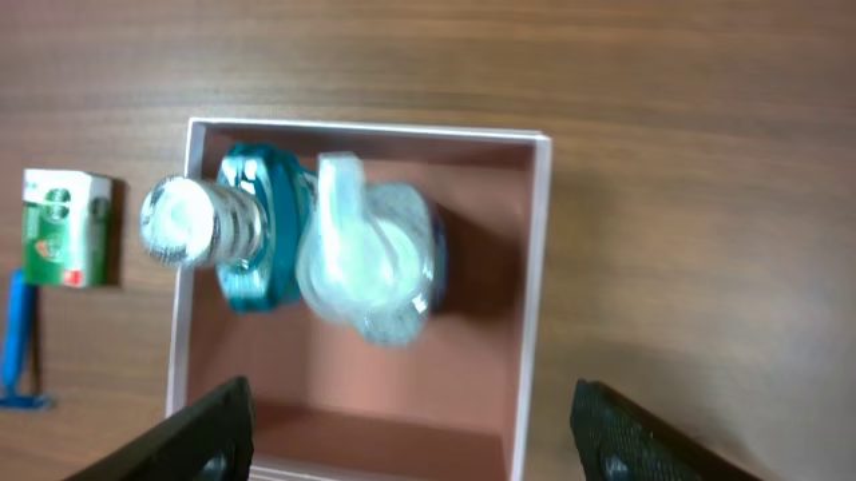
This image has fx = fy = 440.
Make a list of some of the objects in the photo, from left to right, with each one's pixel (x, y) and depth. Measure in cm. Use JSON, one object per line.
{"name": "green and white box", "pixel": [66, 214], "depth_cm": 32.0}
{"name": "teal bottle", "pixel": [248, 223], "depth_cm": 16.7}
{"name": "brown open box", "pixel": [452, 404], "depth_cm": 31.1}

